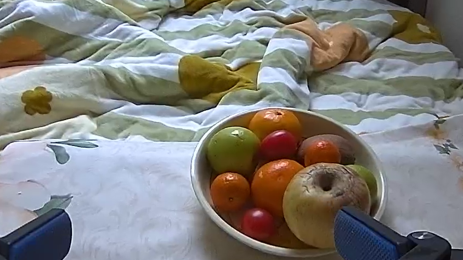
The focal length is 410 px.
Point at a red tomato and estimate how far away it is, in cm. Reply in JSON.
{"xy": [258, 224], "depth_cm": 34.0}
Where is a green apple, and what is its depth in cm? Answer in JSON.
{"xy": [231, 150], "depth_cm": 38.7}
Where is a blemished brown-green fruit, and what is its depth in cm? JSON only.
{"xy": [313, 199], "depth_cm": 29.6}
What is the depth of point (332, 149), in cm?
36.2
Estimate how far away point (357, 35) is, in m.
0.976
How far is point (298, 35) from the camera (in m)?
0.931
